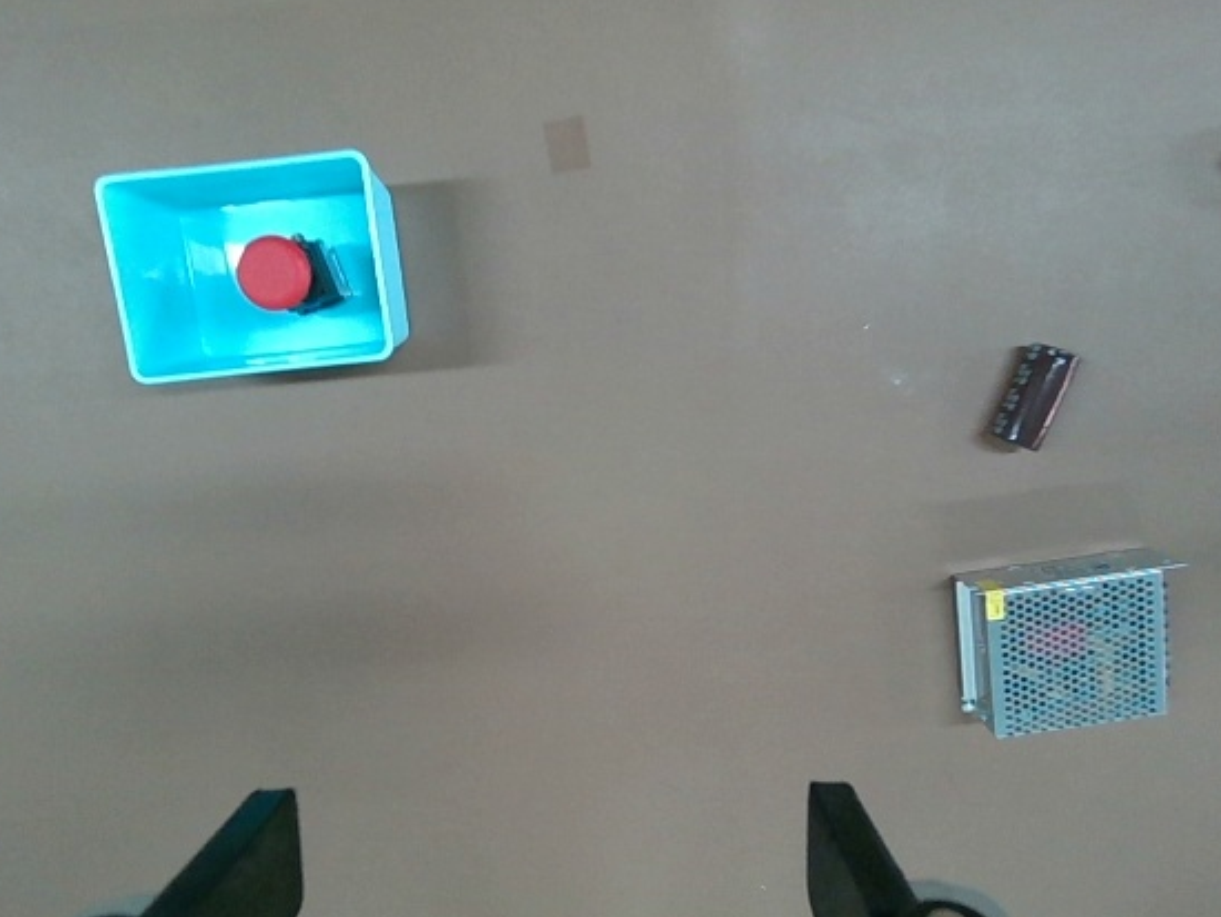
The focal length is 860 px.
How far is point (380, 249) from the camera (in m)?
0.456
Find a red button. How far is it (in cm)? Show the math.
Location: (274, 271)
Opposite edges: (236, 273), (311, 273)
Apparent size = 311 − 236 = 75 px
Real size ≈ 4.0 cm
Distance from the camera = focal length × real size ÷ apparent size = 860 × 4.0 ÷ 75 = 45.9 cm
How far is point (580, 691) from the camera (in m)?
0.576
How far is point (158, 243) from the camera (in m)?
0.492
